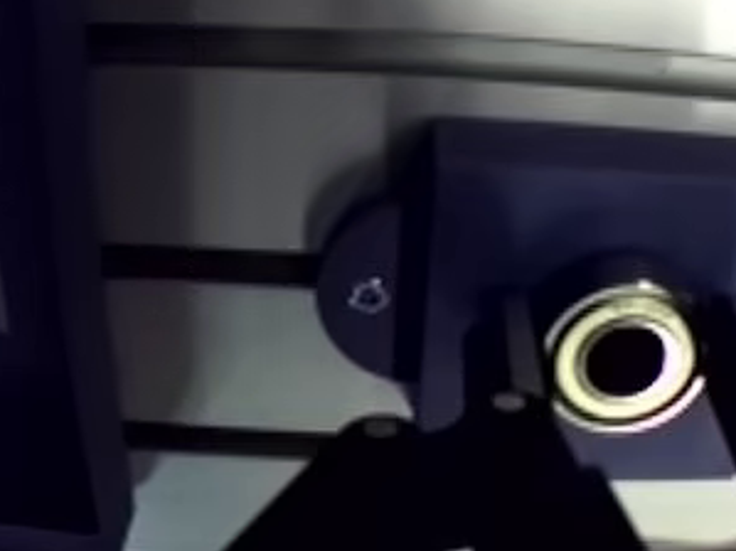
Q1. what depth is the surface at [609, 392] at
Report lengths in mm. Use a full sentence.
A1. From the look of it, the surface at [609, 392] is 177 mm from the camera.

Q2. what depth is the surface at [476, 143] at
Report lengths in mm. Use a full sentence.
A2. From the look of it, the surface at [476, 143] is 176 mm from the camera.

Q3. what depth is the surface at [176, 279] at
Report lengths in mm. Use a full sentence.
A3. From the look of it, the surface at [176, 279] is 212 mm from the camera.

